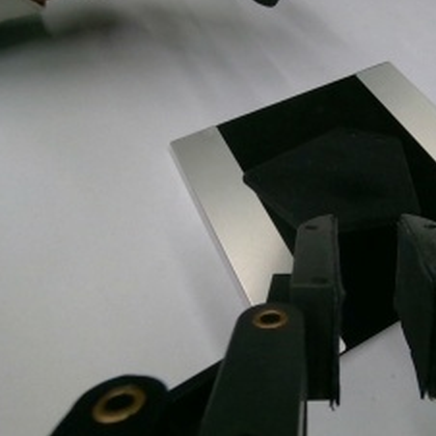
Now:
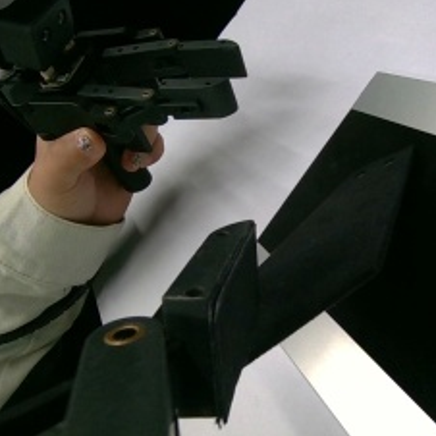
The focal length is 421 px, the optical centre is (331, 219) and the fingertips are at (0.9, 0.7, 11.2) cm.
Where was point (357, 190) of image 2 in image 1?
[356, 147]
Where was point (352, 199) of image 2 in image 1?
[355, 152]
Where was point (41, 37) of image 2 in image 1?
out of view
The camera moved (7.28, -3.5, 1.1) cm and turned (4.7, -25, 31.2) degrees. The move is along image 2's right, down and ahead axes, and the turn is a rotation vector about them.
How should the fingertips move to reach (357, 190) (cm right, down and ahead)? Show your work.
Match in image 1: (356, 147)
Lens distortion: small
With the camera's turn undone = (356, 147) rotated by (-4.7, 25, -31.2) degrees = (508, 120)
Parallax in x = 508 - 357 = 151 px
Pixels from centre = 508 - 331 = 177 px
Depth = (focal length * move right - pixels from centre * move ahead) / parallax = (421 * 7.28 - 177 * 1.1) / 151 = (3064.88 - 194.7) / 151 = 2870.18 / 151 = 19.0 cm
Right of the camera = (x - centre x) * depth / focal length = (357 - 331) * 19.0 / 421 = 1.2 cm
Down from the camera = (y - centre y) * depth / focal length = (190 - 219) * 19.0 / 421 = -1.3 cm
Offset = (right, down, depth) - fingertips = (1.2, -1.3, 19.0) - (0.9, 0.7, 11.2) = (0.3, -2.0, 7.8) cm
Between the fingers? no
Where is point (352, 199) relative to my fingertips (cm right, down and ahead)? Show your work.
Match in image 1: (355, 152)
Lens distortion: small
With the camera's turn undone = (355, 152) rotated by (-4.7, 25, -31.2) degrees = (510, 125)
Parallax in x = 510 - 352 = 158 px
Pixels from centre = 510 - 331 = 179 px
Depth = (focal length * move right - pixels from centre * move ahead) / parallax = (421 * 7.28 - 179 * 1.1) / 158 = (3064.88 - 196.9) / 158 = 2867.98 / 158 = 18.2 cm
Right of the camera = (x - centre x) * depth / focal length = (352 - 331) * 18.2 / 421 = 0.9 cm
Down from the camera = (y - centre y) * depth / focal length = (199 - 219) * 18.2 / 421 = -0.9 cm
Offset = (right, down, depth) - fingertips = (0.9, -0.9, 18.2) - (0.9, 0.7, 11.2) = (0.0, -1.6, 7.0) cm
Between the fingers? no
